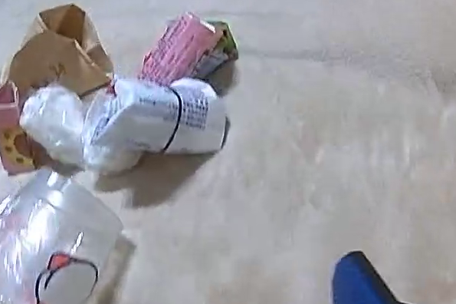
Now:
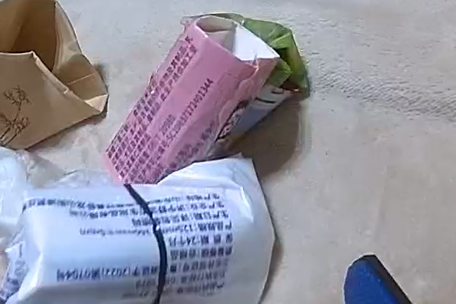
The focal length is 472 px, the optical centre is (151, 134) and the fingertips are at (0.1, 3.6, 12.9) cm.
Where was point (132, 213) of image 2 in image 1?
[163, 87]
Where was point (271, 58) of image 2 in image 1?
[220, 32]
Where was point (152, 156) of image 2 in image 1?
[163, 76]
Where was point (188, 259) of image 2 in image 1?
[190, 108]
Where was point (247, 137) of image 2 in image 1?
[205, 80]
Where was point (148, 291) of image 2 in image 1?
[174, 118]
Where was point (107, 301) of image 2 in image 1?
[157, 119]
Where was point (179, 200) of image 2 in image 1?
[182, 87]
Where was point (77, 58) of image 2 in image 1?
[96, 47]
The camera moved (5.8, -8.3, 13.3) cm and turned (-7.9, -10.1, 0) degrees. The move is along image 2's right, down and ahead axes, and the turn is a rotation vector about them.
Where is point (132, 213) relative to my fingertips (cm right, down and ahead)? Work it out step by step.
In image 1: (163, 87)
Lens distortion: small
Without the rotation = (163, 87) rotated by (7.9, 10.1, 0) degrees = (249, 18)
Shift in y = 18 − 213 = -195 px
Pixels from centre = 18 − 134 = -116 px
Depth = (focal length × move down − pixels from centre × move ahead) / shift = (472 × (-8.3) − (-116) × 13.3) / (-195) = (-3917.6 − (-1542.8)) / (-195) = -2374.8 / (-195) = 12.2 cm
Right of the camera = (x − centre x) × depth / focal length = (132 − 151) × 12.2 / 472 = -0.5 cm
Down from the camera = (y − centre y) × depth / focal length = (213 − 134) × 12.2 / 472 = 2.0 cm
Offset = (right, down, depth) − fingertips = (-0.5, 2.0, 12.2) − (0.1, 3.6, 12.9) = (-0.6, -1.6, -0.7) cm
Would closing now pinch that exact spot? maybe
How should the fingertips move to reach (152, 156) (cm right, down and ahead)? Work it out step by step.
In image 1: (163, 76)
Lens distortion: small
Without the rotation = (163, 76) rotated by (7.9, 10.1, 0) degrees = (249, 6)
Shift in y = 6 − 156 = -150 px
Pixels from centre = 6 − 134 = -128 px
Depth = (focal length × move down − pixels from centre × move ahead) / shift = (472 × (-8.3) − (-128) × 13.3) / (-150) = (-3917.6 − (-1702.4)) / (-150) = -2215.2 / (-150) = 14.8 cm
Right of the camera = (x − centre x) × depth / focal length = (152 − 151) × 14.8 / 472 = 0.0 cm
Down from the camera = (y − centre y) × depth / focal length = (156 − 134) × 14.8 / 472 = 0.7 cm
Offset = (right, down, depth) − fingertips = (0.0, 0.7, 14.8) − (0.1, 3.6, 12.9) = (-0.1, -2.9, 1.9) cm
Would closing now pinch that exact spot? no
